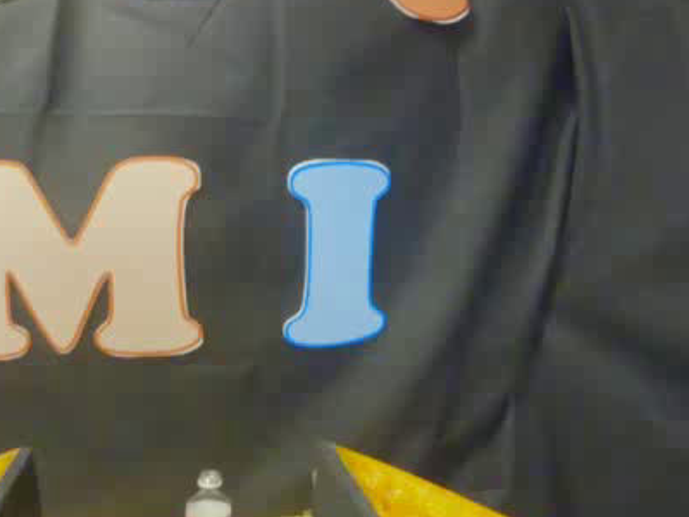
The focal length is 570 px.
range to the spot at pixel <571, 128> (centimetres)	99.5
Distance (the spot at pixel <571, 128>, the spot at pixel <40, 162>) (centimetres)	94.3
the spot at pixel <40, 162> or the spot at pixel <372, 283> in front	spot at pixel <40, 162>
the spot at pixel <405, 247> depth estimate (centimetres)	90.2
